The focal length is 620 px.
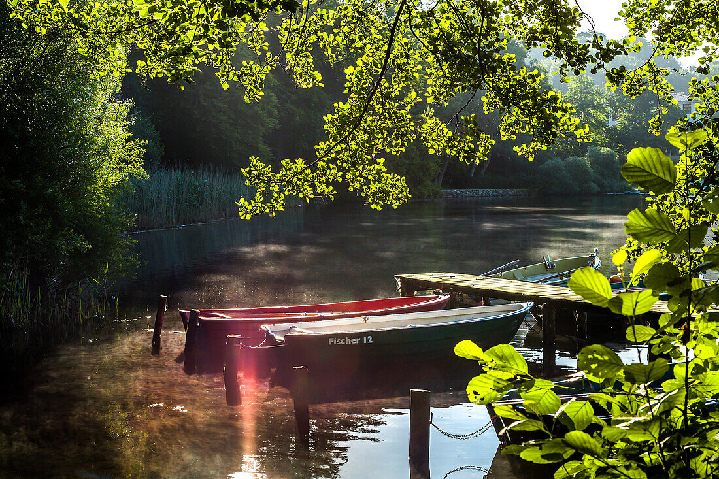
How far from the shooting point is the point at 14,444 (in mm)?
7820

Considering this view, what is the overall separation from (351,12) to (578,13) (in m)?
1.91

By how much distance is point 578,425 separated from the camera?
5.32 ft

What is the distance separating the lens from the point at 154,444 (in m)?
7.89

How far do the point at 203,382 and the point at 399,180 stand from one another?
20.2 ft

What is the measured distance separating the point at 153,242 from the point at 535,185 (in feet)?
185

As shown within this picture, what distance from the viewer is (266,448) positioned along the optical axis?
25.4 feet

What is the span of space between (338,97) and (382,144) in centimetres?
5708

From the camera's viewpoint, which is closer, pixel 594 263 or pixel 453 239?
pixel 594 263

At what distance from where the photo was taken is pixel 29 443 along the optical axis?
7.85 meters

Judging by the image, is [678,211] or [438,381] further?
[438,381]

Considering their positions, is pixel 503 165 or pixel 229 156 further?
pixel 503 165

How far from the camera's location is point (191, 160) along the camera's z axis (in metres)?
48.2

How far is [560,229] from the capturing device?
37.2 meters

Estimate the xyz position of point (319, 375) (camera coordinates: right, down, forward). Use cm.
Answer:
(-64, 217, 991)

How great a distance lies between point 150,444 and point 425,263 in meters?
17.5

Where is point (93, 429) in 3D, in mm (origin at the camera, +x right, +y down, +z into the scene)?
(-3571, 2548, 8367)

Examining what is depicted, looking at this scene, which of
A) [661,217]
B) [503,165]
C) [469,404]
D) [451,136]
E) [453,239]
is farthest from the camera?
[503,165]

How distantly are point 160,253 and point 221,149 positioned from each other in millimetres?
24670

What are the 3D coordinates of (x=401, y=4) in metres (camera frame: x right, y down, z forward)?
(0.31, -1.71, 4.55)

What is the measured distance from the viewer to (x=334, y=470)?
7195mm

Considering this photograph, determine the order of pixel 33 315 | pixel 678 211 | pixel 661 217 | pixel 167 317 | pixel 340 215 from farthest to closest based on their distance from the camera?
pixel 340 215
pixel 167 317
pixel 33 315
pixel 678 211
pixel 661 217

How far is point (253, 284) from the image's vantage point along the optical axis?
2034 centimetres
